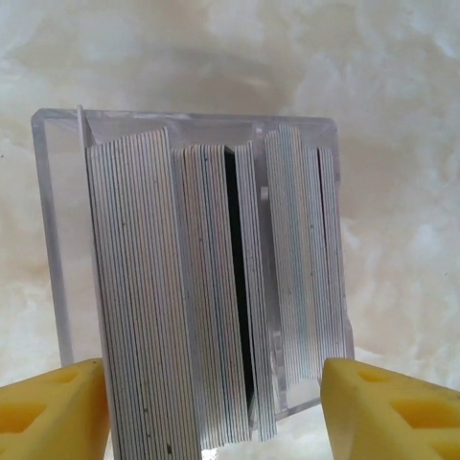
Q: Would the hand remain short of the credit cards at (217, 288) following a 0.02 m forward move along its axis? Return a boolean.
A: false
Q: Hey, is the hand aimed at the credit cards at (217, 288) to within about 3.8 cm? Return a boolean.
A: true
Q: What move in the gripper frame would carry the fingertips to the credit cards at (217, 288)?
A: 0.001 m left, 0.020 m up, 0.008 m forward
